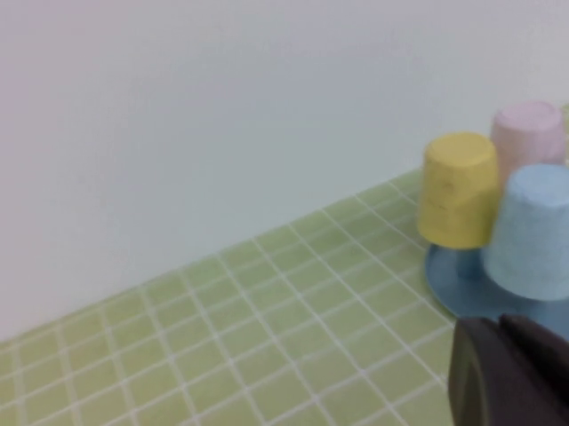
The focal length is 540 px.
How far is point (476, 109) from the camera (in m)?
0.734
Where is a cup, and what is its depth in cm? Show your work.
Pixel: (526, 255)
Opposite edges: (526, 166), (526, 297)
Span in the image = 297 - 166 = 131 px
True span ≈ 10.7 cm
Distance from the camera = focal length * true span / span in the image = 540 * 10.7 / 131 = 44.1 cm
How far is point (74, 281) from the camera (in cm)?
57.6
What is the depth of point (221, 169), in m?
0.594
